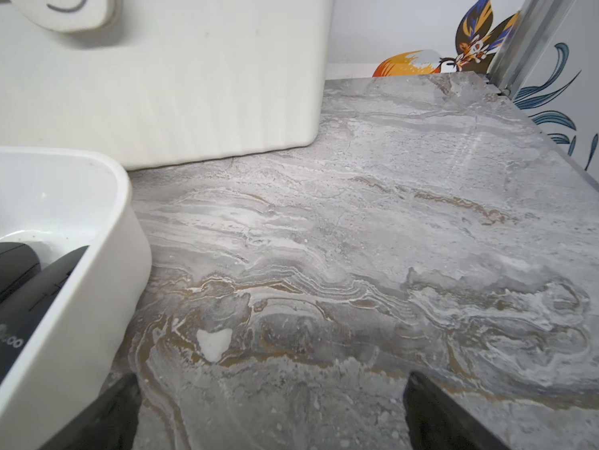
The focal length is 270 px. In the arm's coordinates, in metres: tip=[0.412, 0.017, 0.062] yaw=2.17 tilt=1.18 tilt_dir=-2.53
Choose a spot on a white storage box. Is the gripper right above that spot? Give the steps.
White storage box: pixel (43, 197)
Spot straight below the gripper: (279, 416)
Gap right in the image ≈ -0.163 m
Gap up in the image ≈ 0.115 m
Image right, in the arm's axes = (cos(yaw), sin(yaw)) = (cos(2.17), sin(2.17)) = (-0.564, 0.826)
Image up, in the arm's axes = (-sin(yaw), cos(yaw)) = (-0.826, -0.564)
Move = gap right * image right + gap up * image up = -0.163 * (-0.564, 0.826) + 0.115 * (-0.826, -0.564) = (-0.003, -0.199) m
New position = tip + move = (0.412, 0.017) + (-0.003, -0.199) = (0.409, -0.182) m
Distance to move = sqrt((-0.003)^2 + (-0.199)^2) = 0.199 m
Lined up (within 0.02 m)? 0.199 >= 0.02, so no
